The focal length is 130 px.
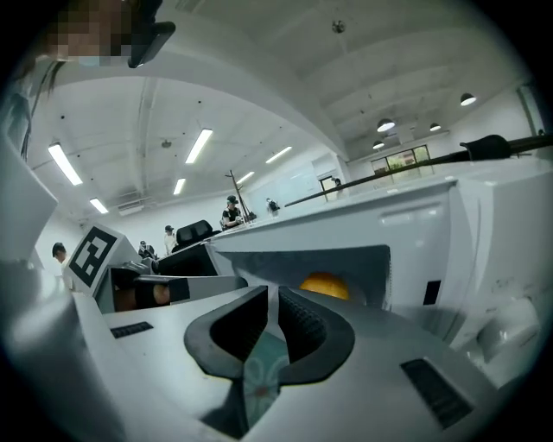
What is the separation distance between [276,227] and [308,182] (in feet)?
16.675

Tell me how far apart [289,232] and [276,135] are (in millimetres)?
4805

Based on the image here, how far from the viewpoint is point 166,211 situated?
3.957 meters

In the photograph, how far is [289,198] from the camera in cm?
519.2

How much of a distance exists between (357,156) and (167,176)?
718.5 centimetres

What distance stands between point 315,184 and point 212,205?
13.920 feet

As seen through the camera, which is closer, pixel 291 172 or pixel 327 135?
pixel 327 135

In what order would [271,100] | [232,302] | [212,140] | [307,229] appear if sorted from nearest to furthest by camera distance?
[232,302]
[307,229]
[271,100]
[212,140]

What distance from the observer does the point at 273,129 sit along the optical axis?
11.771 ft

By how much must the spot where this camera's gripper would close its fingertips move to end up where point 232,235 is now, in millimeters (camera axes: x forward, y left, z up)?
(71, 51, 34)

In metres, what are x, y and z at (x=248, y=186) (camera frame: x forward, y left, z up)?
(5.880, 1.200, 1.627)

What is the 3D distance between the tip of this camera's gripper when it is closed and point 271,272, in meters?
0.292

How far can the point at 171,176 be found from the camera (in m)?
3.715

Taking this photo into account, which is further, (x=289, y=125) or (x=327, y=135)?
(x=289, y=125)

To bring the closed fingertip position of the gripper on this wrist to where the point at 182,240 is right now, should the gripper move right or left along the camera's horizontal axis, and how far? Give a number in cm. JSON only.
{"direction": "left", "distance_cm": 81.8}

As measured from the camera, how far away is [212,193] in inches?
204.32

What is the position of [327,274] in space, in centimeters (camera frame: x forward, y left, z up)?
(21.7, -9.7, -9.4)

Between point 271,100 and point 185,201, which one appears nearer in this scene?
point 271,100

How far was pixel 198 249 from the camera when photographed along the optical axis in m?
0.244

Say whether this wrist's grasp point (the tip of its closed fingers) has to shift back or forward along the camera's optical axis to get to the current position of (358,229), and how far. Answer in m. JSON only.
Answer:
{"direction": "back", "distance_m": 0.031}

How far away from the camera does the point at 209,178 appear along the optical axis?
16.463 ft

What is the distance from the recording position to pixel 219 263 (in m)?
0.262

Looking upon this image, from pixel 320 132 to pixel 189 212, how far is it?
495.2 centimetres

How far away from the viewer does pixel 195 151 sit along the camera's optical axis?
7.793ft

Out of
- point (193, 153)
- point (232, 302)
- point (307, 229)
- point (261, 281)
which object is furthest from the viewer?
point (193, 153)

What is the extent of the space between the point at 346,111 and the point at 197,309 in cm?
477.9

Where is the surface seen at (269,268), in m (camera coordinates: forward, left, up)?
(0.383, 0.015, -0.141)
